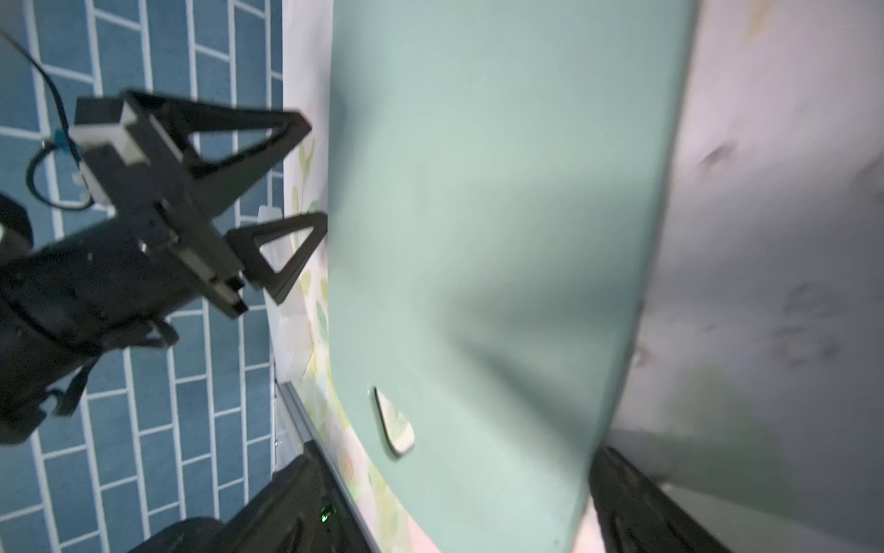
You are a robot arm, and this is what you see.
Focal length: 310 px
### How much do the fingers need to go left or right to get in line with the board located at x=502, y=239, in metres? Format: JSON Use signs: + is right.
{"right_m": 0.021}

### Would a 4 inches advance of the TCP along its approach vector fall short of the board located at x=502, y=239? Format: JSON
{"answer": false}

